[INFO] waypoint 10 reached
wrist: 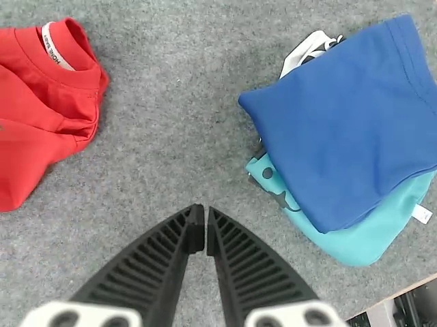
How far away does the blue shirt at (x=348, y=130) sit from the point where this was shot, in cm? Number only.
27
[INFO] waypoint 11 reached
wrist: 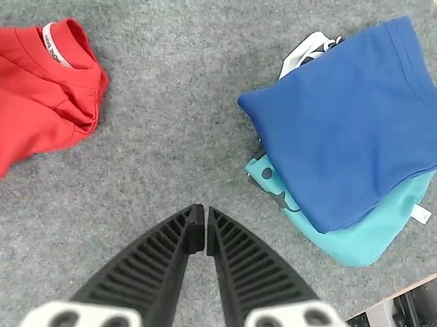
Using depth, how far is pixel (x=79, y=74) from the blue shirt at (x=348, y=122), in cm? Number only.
23
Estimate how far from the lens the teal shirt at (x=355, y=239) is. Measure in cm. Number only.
26
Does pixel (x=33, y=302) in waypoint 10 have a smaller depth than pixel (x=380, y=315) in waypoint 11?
yes
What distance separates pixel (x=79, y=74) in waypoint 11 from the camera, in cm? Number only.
25
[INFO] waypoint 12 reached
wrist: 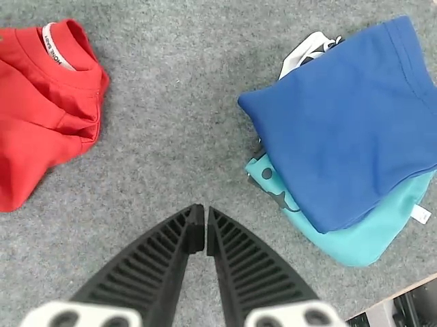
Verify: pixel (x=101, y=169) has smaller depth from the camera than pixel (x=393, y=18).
yes
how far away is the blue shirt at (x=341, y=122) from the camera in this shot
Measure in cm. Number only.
27
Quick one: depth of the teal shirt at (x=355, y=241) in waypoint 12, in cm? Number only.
26
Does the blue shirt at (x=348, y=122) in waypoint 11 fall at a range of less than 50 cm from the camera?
yes
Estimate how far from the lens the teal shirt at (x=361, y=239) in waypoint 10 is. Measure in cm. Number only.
27
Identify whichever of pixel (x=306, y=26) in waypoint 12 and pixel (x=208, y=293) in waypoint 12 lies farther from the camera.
pixel (x=306, y=26) in waypoint 12
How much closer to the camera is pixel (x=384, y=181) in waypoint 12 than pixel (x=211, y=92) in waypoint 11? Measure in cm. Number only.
5
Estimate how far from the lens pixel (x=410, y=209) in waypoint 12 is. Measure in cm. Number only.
28
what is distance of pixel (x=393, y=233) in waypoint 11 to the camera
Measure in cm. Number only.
28
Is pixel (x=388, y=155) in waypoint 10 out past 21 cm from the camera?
yes
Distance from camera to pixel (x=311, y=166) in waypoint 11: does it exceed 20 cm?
yes
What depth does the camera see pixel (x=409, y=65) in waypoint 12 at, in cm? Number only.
27
